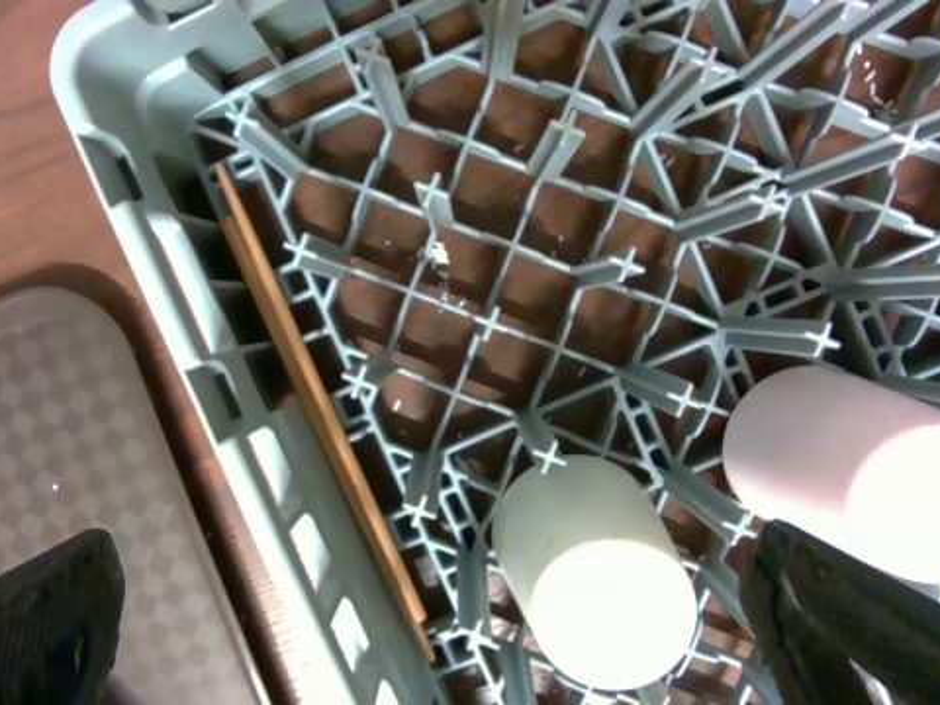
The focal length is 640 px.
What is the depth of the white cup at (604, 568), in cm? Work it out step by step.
Physical size ≈ 6.0 cm
Edge pixels: (522, 610), (669, 536)
Apparent size = √((669 - 522)² + (610 - 536)²) = 165 px
Depth = focal length · physical size / apparent size = 640 · 6.0 / 165 = 23.3 cm
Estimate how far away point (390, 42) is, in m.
0.310
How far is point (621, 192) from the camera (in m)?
0.299
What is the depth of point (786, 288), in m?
0.301
